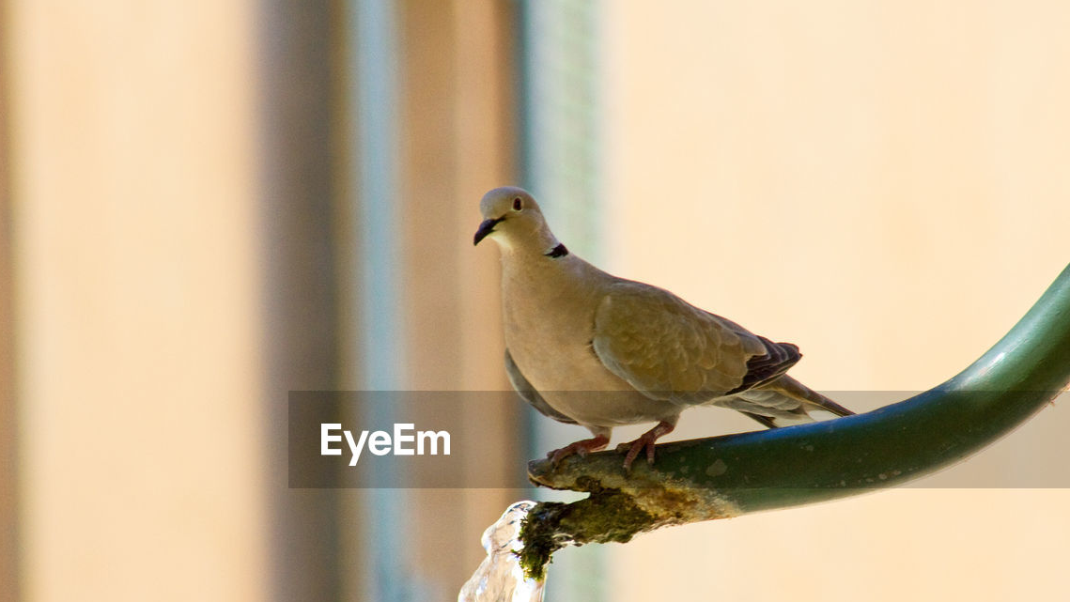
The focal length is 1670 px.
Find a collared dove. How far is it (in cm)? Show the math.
Location: (624, 342)
Edge pixels: (472, 240), (847, 414)
Size in pixels = √((847 - 472)² + (414 - 240)²) = 413 px
Real size ≈ 28.0 cm
Depth = focal length · real size / size in pixels = 1670 · 28.0 / 413 = 113.2 cm
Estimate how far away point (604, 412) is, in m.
1.177
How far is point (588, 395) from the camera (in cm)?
116.1
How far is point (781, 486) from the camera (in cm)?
82.3
